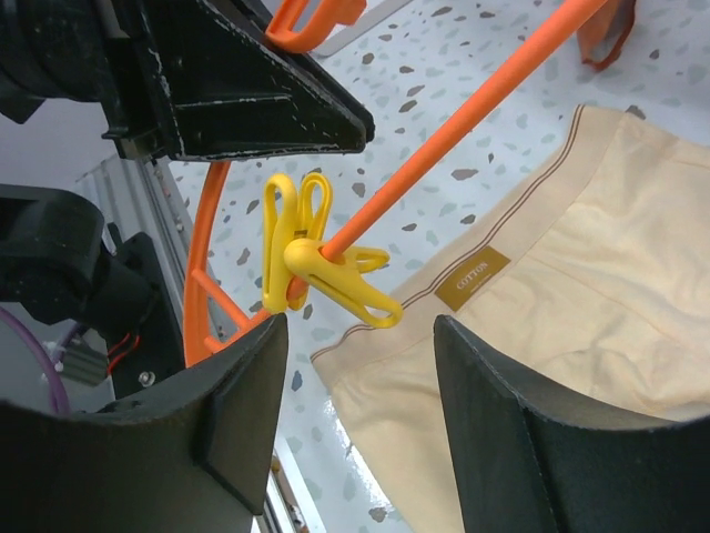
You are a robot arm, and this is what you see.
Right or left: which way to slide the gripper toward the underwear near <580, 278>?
right
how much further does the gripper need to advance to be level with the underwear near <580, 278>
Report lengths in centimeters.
10.1
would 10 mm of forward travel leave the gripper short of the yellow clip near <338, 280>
Yes
